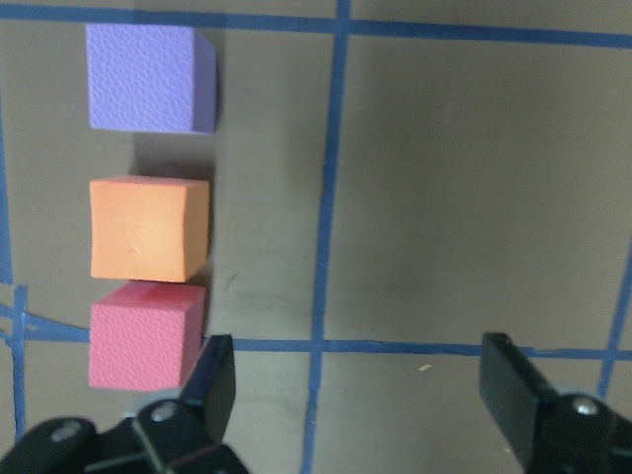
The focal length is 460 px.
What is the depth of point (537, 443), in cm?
8.2
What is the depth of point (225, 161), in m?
0.34
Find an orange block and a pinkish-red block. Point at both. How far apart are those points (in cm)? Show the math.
Orange block: pixel (150, 221), depth ≈ 28.2 cm
Pinkish-red block: pixel (145, 328), depth ≈ 30.0 cm
Gap in the image plane ≈ 7.0 cm
Depth gap = 30.0 - 28.2 = 1.8 cm
Distance = sqrt(gap in the image plane^2 + depth gap^2) = sqrt(7.0^2 + 1.8^2) = 7.2 cm
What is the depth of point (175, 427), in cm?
9.7
